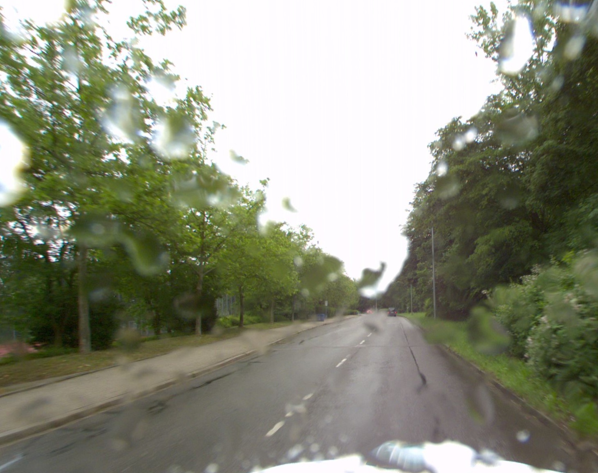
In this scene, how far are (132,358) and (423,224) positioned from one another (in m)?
16.5

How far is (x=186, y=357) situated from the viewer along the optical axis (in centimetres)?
1411

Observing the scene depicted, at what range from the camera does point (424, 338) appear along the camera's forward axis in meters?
18.8

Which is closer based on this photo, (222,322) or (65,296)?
(65,296)

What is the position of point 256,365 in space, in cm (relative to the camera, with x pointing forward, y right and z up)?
(1160, -117, -366)

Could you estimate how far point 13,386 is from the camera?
10.3 m

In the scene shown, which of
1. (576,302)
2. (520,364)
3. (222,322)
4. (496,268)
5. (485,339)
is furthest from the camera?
(222,322)

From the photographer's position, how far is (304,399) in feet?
21.2

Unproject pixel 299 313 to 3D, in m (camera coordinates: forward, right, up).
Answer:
(69.88, 0.42, -13.14)

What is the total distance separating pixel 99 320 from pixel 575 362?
55.4 ft

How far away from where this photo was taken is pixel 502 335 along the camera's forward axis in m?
8.70

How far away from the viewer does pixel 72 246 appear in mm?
16034

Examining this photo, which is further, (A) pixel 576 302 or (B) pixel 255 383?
(B) pixel 255 383

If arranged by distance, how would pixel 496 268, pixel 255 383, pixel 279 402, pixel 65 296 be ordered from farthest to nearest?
1. pixel 496 268
2. pixel 65 296
3. pixel 255 383
4. pixel 279 402

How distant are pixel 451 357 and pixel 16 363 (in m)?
12.9

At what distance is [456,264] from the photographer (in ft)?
85.8

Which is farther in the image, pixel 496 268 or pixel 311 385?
pixel 496 268

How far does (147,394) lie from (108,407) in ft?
3.53

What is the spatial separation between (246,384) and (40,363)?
7.36 m

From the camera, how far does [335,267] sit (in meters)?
73.0

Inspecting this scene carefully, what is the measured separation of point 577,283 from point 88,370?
12.0 metres

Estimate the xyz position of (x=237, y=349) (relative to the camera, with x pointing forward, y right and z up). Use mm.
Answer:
(16506, -2381, -4503)

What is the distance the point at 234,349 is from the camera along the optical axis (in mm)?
16488
